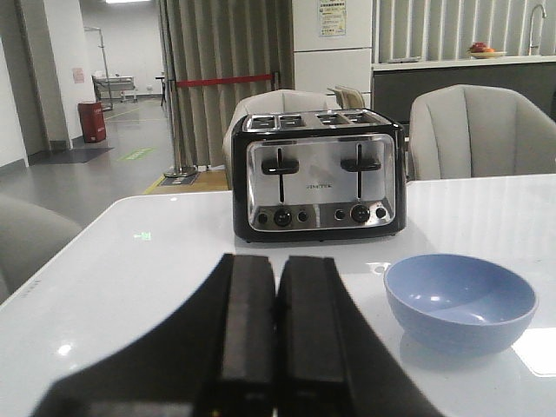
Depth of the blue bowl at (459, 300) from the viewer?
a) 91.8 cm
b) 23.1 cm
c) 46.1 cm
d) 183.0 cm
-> c
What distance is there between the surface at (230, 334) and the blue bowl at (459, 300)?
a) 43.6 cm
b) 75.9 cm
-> a
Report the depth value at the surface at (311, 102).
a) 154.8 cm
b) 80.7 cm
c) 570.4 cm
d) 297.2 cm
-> a
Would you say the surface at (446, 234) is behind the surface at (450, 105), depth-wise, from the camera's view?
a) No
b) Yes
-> a
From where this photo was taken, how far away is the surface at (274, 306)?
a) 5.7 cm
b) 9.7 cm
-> b
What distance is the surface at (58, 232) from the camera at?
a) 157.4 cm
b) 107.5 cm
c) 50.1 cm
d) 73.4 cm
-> d
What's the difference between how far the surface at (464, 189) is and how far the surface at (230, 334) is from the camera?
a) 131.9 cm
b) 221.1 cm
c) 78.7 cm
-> c
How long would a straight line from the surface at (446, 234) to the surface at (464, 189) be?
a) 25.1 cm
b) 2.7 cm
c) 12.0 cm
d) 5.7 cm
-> a
